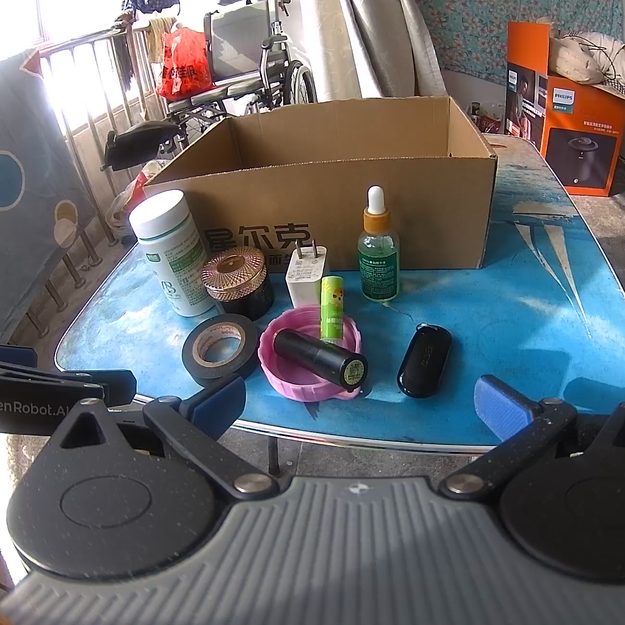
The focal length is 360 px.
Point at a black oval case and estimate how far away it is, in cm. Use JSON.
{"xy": [425, 361], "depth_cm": 24.3}
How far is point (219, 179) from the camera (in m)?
0.28
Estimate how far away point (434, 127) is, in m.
0.44
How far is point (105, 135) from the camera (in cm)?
132.5
